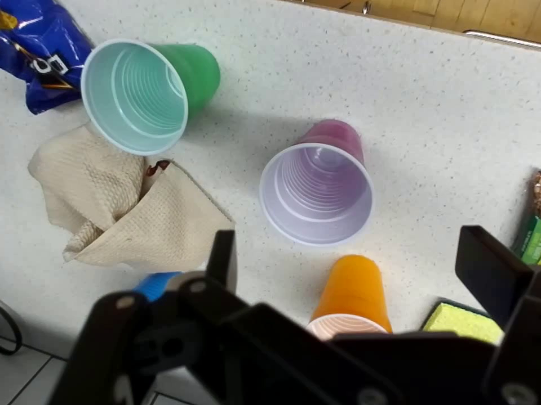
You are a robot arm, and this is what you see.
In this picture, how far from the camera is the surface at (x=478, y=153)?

15.4 in

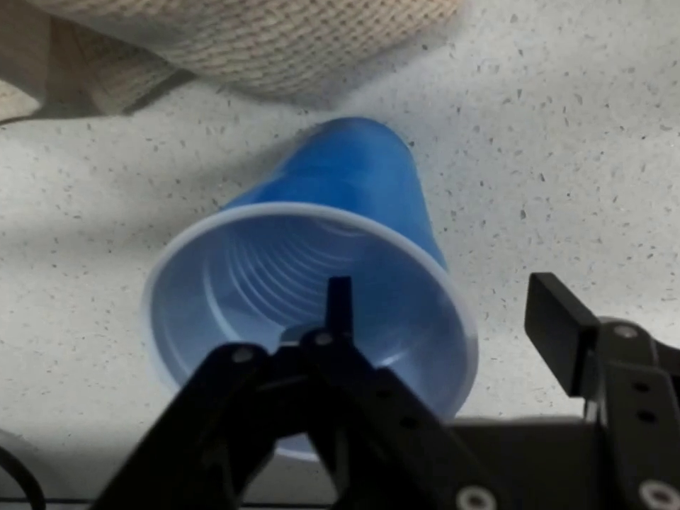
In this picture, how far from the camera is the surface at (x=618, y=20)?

7.7 in

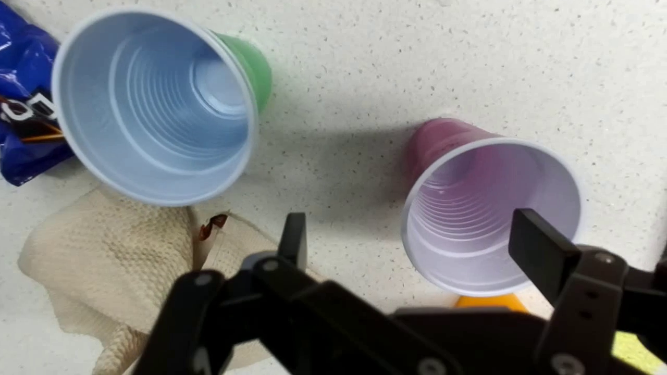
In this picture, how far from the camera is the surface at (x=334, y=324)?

3.3 in

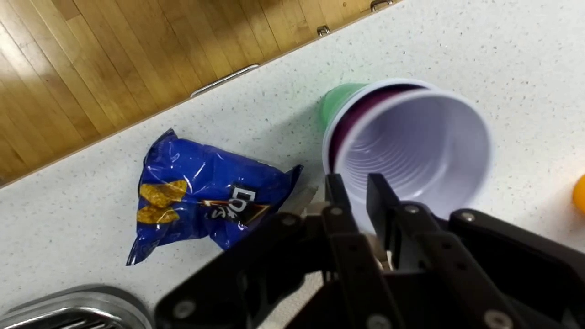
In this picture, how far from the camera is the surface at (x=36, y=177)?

12.7 in

